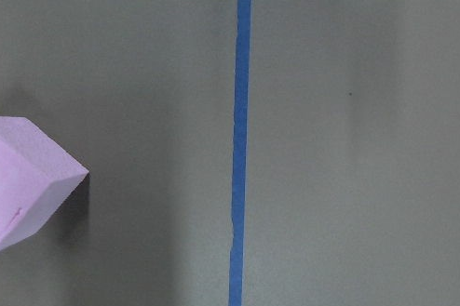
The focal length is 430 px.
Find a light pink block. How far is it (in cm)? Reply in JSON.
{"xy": [16, 193], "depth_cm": 25.5}
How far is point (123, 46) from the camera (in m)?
0.310
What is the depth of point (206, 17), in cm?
31.1
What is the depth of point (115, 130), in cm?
31.6
